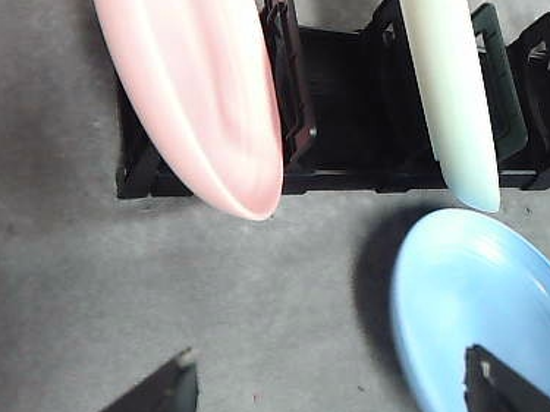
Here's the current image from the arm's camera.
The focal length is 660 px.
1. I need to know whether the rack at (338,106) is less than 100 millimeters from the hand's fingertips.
No.
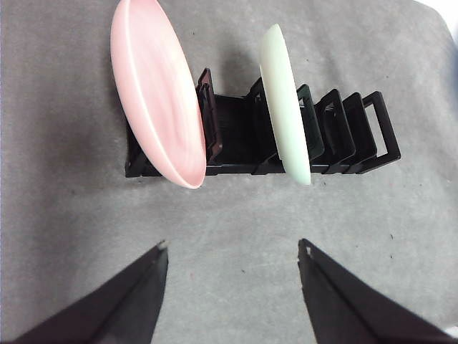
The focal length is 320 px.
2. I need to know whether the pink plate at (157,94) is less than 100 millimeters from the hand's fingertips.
No.
